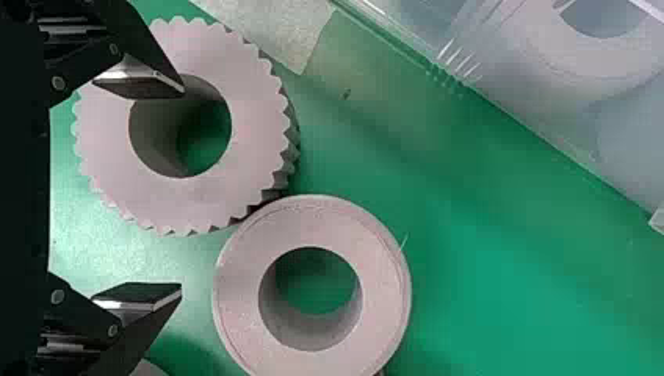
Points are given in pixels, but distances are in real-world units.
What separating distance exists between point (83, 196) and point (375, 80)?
0.20 metres

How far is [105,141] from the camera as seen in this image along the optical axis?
153 mm

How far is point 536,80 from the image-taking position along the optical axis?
0.16m

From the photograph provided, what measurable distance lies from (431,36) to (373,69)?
43 millimetres

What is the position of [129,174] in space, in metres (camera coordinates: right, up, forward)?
(-0.093, 0.008, 0.153)

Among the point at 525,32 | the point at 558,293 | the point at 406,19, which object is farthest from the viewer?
the point at 558,293

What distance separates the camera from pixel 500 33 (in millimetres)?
142

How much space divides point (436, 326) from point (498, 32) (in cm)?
16.6

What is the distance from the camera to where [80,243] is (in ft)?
0.72

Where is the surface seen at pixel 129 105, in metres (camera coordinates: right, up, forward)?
(-0.094, 0.039, 0.154)

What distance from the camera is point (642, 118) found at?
134 mm

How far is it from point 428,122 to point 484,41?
0.06 meters

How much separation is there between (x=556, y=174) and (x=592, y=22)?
4.84 inches

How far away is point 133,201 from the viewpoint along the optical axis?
152 mm

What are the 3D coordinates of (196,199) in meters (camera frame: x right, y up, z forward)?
(-0.062, -0.004, 0.152)

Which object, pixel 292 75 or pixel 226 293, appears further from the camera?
pixel 292 75

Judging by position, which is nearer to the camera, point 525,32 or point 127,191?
point 525,32

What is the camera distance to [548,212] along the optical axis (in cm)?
20.8

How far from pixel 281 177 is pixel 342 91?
0.263 feet

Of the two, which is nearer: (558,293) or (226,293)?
(226,293)

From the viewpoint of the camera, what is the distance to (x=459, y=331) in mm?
208

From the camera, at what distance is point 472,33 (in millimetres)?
154

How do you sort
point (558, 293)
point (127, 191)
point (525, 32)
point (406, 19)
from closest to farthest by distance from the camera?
point (525, 32) < point (127, 191) < point (406, 19) < point (558, 293)
